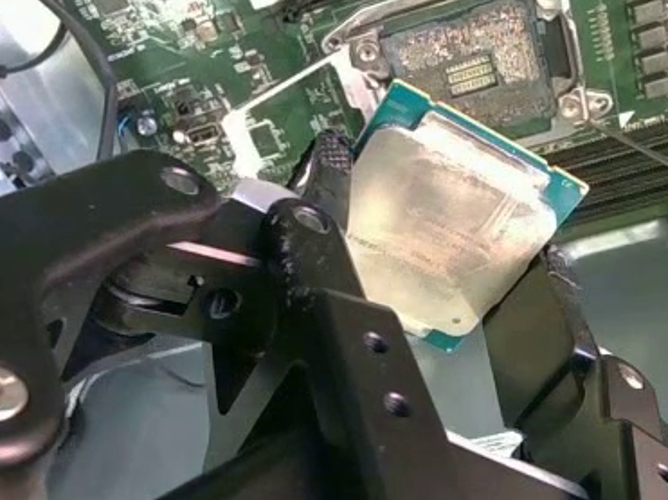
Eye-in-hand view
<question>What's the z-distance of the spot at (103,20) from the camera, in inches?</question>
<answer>11.2</answer>
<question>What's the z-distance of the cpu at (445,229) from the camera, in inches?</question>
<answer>5.7</answer>
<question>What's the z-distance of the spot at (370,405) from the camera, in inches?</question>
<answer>3.0</answer>
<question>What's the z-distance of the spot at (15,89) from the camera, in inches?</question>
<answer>12.5</answer>
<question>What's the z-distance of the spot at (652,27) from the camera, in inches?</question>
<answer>10.2</answer>
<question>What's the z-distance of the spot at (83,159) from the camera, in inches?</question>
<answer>13.2</answer>
